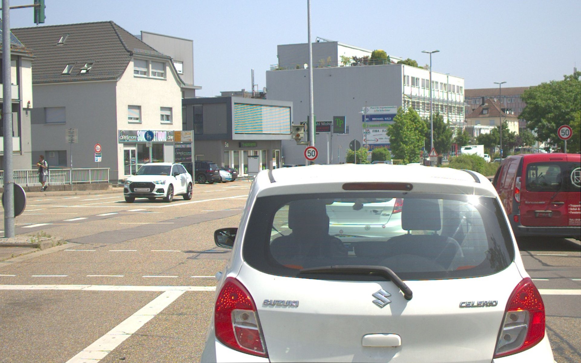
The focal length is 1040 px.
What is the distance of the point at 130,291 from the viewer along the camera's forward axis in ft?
41.2

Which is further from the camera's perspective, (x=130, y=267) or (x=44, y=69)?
(x=44, y=69)

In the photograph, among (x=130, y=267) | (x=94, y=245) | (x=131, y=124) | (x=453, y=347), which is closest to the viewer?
(x=453, y=347)

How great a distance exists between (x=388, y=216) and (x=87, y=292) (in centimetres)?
847

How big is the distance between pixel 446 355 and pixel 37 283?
979cm

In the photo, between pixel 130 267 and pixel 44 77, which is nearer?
pixel 130 267

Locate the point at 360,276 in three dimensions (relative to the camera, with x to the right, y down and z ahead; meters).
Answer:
(0.34, 0.46, 4.80)

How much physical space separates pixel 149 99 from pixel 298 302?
246 feet

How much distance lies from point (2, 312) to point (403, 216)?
708cm

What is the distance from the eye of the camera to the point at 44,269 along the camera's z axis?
593 inches

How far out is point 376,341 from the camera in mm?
4330

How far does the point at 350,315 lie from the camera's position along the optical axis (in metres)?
4.34

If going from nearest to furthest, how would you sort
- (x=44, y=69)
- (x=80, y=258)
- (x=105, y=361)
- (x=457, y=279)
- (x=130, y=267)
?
(x=457, y=279) → (x=105, y=361) → (x=130, y=267) → (x=80, y=258) → (x=44, y=69)

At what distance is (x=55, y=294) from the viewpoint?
12.3 m

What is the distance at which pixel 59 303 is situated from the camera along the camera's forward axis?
1141 centimetres

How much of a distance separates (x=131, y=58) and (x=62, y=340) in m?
69.1

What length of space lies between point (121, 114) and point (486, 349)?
72.4m

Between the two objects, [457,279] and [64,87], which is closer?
[457,279]

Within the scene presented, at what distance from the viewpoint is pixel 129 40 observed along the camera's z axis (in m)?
79.0

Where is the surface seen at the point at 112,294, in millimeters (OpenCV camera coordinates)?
(-2099, 1376, 12338)

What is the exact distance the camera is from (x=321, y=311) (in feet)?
14.4

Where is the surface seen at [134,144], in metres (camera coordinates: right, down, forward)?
(-11.34, -2.47, 76.57)

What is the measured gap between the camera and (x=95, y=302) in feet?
37.9
